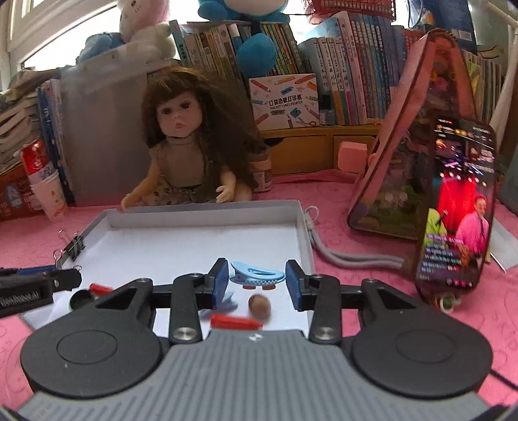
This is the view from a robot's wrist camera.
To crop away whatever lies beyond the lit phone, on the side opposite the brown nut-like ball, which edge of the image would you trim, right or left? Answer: Right.
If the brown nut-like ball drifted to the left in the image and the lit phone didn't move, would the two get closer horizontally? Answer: No.
